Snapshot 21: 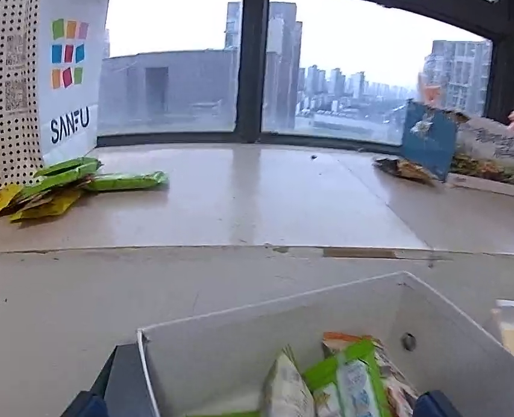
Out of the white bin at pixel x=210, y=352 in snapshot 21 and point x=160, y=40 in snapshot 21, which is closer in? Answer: the white bin at pixel x=210, y=352 in snapshot 21
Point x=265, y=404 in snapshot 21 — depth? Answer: 28.1 cm
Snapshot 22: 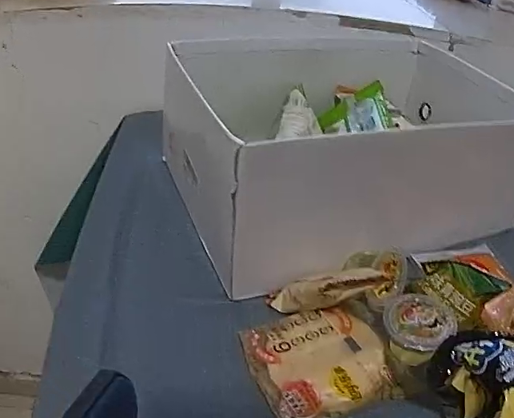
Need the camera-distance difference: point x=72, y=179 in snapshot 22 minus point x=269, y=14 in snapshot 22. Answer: 9.9 cm
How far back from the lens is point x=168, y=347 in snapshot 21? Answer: 28.3 cm
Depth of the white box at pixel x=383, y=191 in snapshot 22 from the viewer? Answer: 32.3 cm
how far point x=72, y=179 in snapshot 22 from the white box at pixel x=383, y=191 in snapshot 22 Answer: 44.5 cm
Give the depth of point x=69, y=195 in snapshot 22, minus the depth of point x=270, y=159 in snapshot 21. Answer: -12.7 cm
